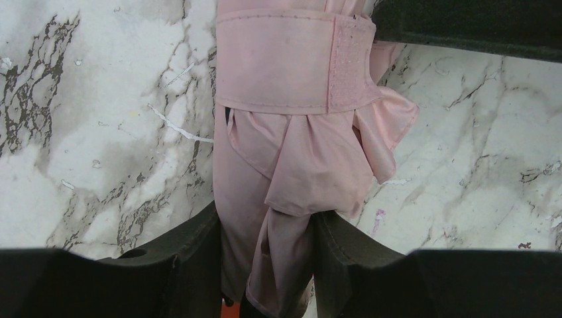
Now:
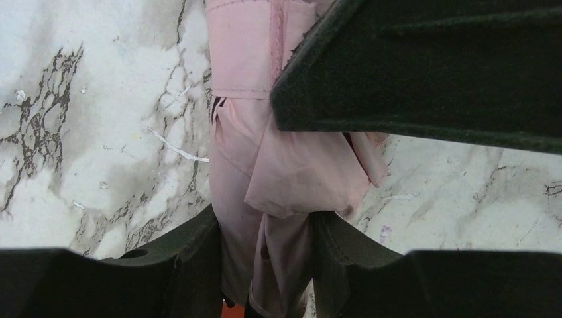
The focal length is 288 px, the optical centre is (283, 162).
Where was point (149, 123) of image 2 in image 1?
[149, 100]
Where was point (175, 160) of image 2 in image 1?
[176, 139]
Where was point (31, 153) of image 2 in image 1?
[16, 127]
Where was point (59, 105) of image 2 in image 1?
[50, 76]
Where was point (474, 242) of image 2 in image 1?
[458, 226]
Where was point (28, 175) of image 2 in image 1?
[11, 151]
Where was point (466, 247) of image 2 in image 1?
[452, 231]
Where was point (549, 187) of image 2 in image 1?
[524, 174]
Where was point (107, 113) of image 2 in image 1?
[104, 87]
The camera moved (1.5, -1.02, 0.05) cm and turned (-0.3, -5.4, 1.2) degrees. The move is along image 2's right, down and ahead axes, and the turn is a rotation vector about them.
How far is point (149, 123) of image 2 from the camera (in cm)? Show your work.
Match in image 1: (149, 100)
Lens distortion: small
Without the rotation = (149, 100) rotated by (0.3, 5.4, -1.2) degrees = (179, 103)
Disparity in x = 179 − 149 = 30 px
Pixels from centre = 179 − 283 = -104 px
Depth = (focal length × move right − pixels from centre × move ahead) ÷ disparity = (288 × 1.5 − (-104) × 0.05) ÷ 30 = (432 − (-5.2)) ÷ 30 = 437.2 ÷ 30 = 14.6 cm
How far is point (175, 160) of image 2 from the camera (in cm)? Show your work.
Match in image 1: (176, 139)
Lens distortion: small
Without the rotation = (176, 139) rotated by (0.3, 5.4, -1.2) degrees = (205, 140)
Disparity in x = 205 − 175 = 30 px
Pixels from centre = 205 − 283 = -78 px
Depth = (focal length × move right − pixels from centre × move ahead) ÷ disparity = (288 × 1.5 − (-78) × 0.05) ÷ 30 = (432 − (-3.9)) ÷ 30 = 435.9 ÷ 30 = 14.5 cm
